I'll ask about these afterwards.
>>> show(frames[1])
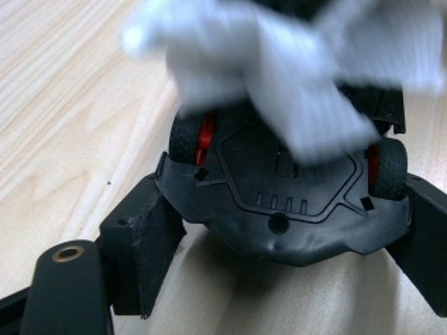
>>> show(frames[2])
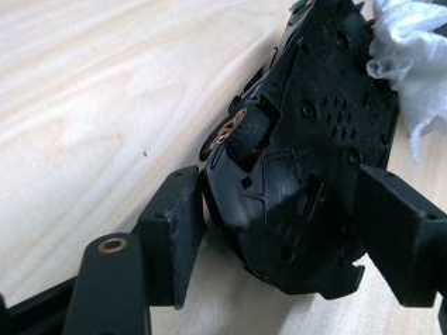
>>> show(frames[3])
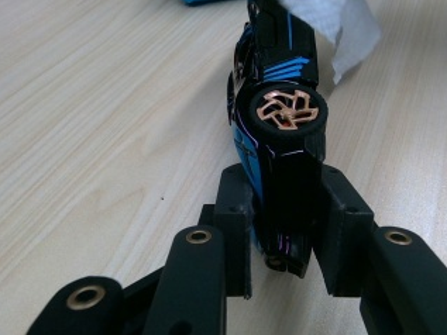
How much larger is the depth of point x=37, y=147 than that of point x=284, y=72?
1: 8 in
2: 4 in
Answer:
2
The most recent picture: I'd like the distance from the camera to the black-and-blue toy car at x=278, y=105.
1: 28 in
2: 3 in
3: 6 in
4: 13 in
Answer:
2
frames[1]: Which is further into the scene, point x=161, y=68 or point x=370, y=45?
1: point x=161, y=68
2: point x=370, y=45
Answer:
1
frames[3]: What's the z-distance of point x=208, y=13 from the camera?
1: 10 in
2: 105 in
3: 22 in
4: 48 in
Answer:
1
